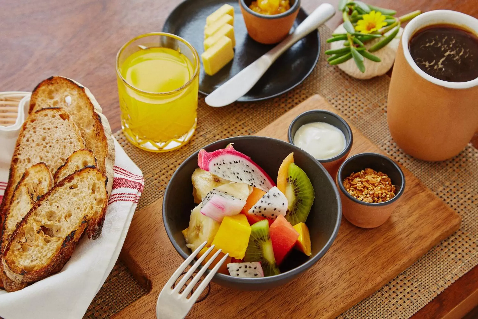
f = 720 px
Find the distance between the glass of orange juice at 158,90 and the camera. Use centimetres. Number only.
64.2
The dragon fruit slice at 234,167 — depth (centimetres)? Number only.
55.9
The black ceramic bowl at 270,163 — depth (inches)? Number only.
23.4
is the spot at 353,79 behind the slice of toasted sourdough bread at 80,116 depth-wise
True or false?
true
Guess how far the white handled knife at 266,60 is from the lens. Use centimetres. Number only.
70.4
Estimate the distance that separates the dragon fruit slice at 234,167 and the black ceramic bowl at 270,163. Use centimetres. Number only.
4.5
